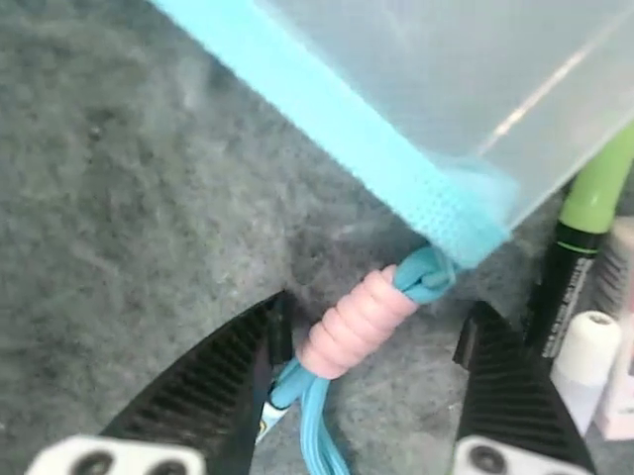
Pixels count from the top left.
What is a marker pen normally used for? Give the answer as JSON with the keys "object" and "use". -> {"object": "marker pen", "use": "writing or drawing"}
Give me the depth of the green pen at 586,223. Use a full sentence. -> The green pen at 586,223 is at a depth of 10.3 cm.
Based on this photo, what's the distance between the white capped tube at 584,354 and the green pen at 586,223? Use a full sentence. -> A straight line from the white capped tube at 584,354 to the green pen at 586,223 would be 3.3 cm long.
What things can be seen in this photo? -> There is a translucent pouch with light blue trim, a blue cord with a pink wrap, a green and black marker, some white capped items, and two black gripper fingers on a grey surface.
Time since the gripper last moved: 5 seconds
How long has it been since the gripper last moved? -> It has been 5 seconds since the gripper last moved.
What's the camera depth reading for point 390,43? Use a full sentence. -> Along the camera's viewing axis, point 390,43 is 9.4 cm out.
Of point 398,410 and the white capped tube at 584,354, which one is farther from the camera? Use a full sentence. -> Between point 398,410 and the white capped tube at 584,354, the one that lies farther from the camera is point 398,410.
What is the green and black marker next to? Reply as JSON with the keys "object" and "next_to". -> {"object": "green and black marker", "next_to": "white capped item"}
